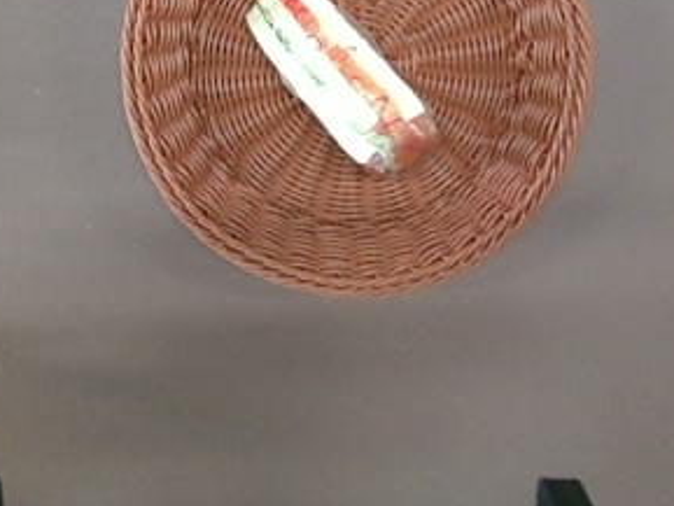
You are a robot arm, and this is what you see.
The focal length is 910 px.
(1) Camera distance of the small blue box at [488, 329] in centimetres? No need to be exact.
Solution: This image doesn't seem to have a small blue box in it.
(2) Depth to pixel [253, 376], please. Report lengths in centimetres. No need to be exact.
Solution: 67 cm
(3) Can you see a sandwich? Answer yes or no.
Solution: yes
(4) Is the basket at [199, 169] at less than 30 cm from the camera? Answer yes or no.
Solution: no
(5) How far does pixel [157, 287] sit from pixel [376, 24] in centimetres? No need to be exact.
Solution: 24 cm
